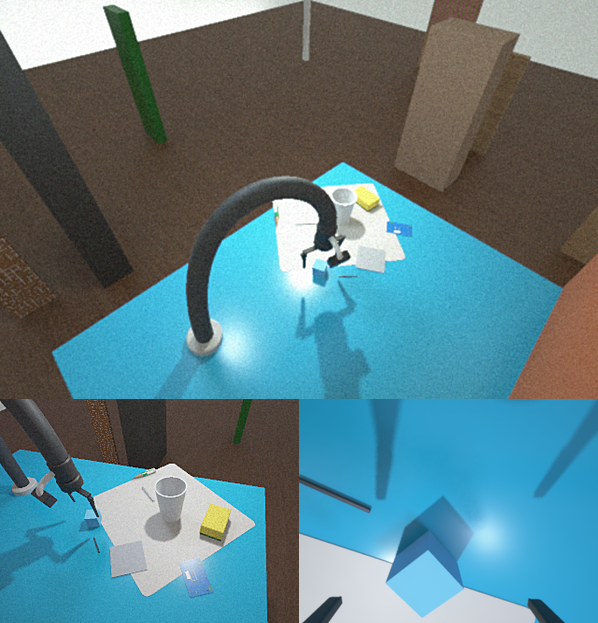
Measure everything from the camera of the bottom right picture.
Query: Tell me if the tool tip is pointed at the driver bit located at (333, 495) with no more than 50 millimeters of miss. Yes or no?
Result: no
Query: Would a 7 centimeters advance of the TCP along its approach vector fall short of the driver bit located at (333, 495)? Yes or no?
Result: no
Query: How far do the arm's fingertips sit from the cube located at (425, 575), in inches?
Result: 1.0 inches
